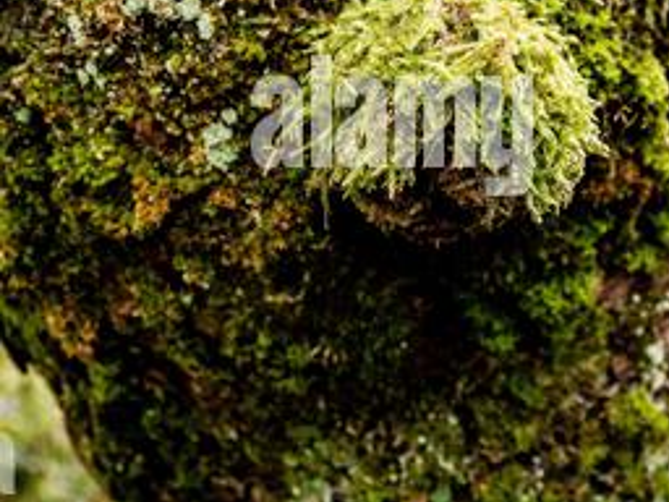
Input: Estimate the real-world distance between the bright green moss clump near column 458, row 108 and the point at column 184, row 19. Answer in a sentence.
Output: Taking depth into account, the bright green moss clump near column 458, row 108 and the point at column 184, row 19 are 95mm apart.
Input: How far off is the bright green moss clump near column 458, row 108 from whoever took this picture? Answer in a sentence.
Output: In camera coordinates, the bright green moss clump near column 458, row 108 has a depth of 453mm.
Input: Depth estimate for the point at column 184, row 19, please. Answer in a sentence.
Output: The depth of the point at column 184, row 19 is 491mm.
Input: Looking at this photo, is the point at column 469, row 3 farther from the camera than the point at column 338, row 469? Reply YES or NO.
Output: NO
